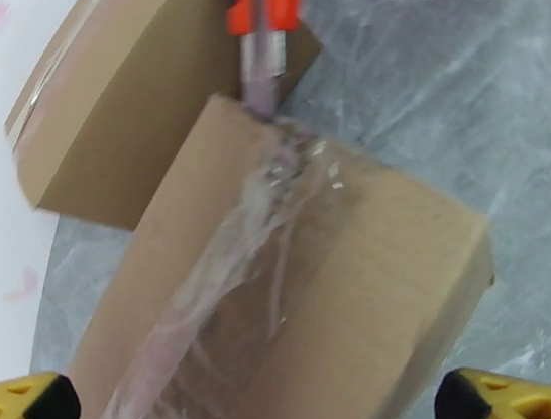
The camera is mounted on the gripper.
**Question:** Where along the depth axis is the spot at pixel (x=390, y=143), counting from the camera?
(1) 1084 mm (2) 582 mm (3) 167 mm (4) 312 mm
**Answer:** 4

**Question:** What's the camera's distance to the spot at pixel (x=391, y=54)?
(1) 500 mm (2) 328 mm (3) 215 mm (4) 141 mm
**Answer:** 2

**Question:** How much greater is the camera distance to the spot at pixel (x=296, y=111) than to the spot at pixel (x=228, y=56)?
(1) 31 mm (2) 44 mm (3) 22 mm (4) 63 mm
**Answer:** 4

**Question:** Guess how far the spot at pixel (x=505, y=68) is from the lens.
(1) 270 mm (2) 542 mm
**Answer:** 1

